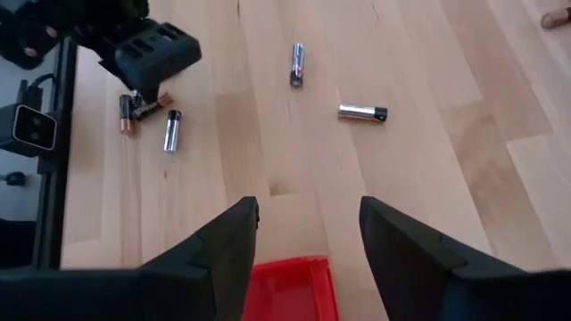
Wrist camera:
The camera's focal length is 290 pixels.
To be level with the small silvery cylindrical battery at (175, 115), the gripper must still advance 23 cm.
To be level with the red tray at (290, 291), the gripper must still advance 11 cm.
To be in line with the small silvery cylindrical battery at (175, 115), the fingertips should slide 13 cm to the left.
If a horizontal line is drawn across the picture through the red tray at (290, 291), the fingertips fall above it.
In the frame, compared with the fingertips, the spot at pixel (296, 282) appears lower.
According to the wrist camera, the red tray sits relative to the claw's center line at 15 cm down.
